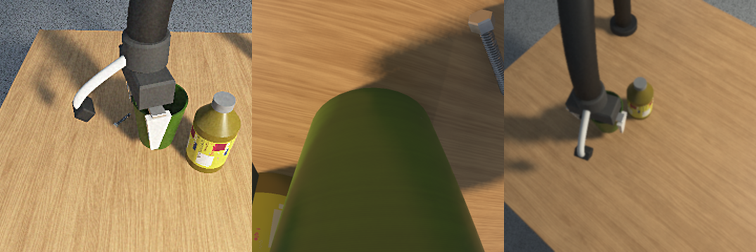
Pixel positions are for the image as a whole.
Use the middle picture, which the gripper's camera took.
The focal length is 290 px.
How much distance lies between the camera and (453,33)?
4.35 inches

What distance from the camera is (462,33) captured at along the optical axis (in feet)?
0.362

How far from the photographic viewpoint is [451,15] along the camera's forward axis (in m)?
0.104

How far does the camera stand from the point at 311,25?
0.344ft

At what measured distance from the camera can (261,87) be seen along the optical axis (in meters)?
0.125

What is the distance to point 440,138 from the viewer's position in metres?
0.156

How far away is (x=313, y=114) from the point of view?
139 millimetres

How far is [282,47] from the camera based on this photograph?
0.111 meters

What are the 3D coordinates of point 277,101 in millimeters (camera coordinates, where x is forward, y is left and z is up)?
(131, 47, 12)

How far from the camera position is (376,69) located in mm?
122
